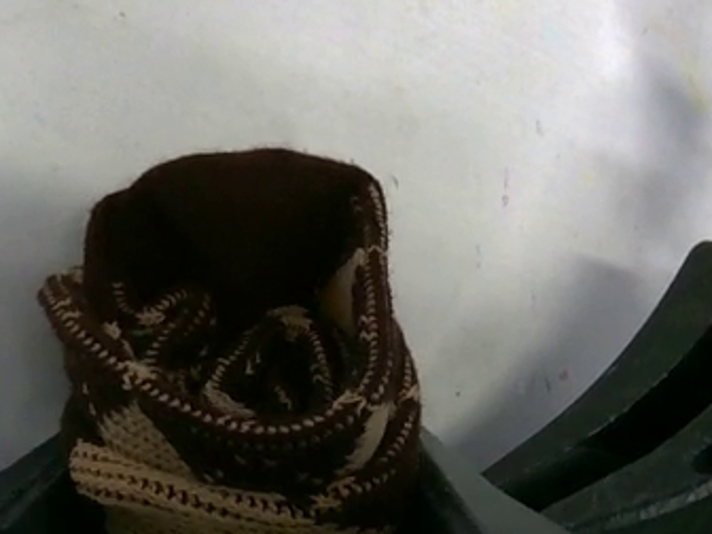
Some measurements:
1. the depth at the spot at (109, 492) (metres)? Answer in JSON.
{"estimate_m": 0.106}
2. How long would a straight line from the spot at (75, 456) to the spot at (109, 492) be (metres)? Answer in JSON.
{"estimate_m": 0.008}
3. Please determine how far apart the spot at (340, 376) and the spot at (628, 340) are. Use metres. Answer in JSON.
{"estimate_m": 0.160}
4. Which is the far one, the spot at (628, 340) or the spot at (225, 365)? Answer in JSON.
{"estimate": "spot at (628, 340)"}
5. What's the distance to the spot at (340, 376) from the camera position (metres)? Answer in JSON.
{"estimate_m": 0.114}
